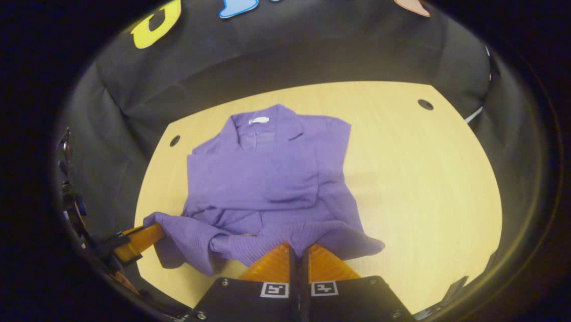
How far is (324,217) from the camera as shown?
9.66 inches

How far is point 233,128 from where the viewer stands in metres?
0.425

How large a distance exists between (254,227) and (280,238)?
139 millimetres

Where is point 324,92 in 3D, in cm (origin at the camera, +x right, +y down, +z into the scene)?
(12.0, -25.2, 47.0)

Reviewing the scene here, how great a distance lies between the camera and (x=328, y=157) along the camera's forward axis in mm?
304

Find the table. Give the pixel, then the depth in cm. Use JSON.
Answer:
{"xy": [428, 184], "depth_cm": 22.7}

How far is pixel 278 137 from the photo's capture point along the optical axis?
0.377 m

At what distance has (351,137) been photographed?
0.343 m

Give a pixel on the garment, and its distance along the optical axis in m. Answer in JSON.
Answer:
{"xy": [262, 174], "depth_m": 0.296}

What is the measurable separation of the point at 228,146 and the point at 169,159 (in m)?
0.289

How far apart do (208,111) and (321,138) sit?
503mm

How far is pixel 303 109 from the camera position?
441 millimetres

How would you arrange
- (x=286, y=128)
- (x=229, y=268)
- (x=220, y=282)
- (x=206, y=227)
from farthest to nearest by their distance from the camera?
(x=286, y=128), (x=229, y=268), (x=206, y=227), (x=220, y=282)

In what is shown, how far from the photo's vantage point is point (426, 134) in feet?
0.941

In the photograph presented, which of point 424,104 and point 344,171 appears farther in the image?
point 424,104

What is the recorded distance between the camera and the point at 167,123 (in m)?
0.650

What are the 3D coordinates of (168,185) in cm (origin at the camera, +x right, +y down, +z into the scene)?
(-36.4, 7.9, 40.1)

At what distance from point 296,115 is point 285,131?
0.063 metres

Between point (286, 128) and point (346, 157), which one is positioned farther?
point (286, 128)
